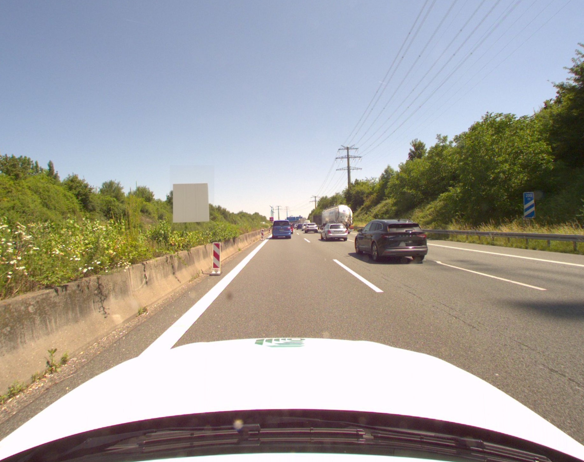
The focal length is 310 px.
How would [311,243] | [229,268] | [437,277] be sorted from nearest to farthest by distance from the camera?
1. [437,277]
2. [229,268]
3. [311,243]

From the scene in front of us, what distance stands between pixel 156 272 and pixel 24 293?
2.85m

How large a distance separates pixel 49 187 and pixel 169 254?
36.4 metres

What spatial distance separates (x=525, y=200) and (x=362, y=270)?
14511mm

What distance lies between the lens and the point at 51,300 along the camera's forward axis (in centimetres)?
344

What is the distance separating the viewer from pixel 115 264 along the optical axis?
5.23 metres

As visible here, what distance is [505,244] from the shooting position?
18094 mm

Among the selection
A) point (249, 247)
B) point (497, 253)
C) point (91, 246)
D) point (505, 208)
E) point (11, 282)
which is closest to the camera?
point (11, 282)

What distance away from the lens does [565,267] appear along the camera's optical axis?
9.98 meters

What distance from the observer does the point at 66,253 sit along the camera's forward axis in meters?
4.35

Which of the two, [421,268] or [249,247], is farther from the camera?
[249,247]

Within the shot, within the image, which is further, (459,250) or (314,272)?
(459,250)

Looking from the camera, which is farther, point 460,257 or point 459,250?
point 459,250

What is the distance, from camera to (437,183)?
4232 cm

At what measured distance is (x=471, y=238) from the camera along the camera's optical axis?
2178 centimetres

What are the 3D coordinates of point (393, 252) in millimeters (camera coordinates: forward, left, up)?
(10999, -3488, -705)

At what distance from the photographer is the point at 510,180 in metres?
25.7

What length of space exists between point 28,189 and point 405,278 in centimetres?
3883

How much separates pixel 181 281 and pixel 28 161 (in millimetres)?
51422

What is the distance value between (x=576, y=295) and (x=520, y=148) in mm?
20785

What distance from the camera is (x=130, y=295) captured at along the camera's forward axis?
206 inches

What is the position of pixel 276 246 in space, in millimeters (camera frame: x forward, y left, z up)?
(20127, 1098, -1010)

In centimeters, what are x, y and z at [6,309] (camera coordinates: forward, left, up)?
(286, 276, -74)
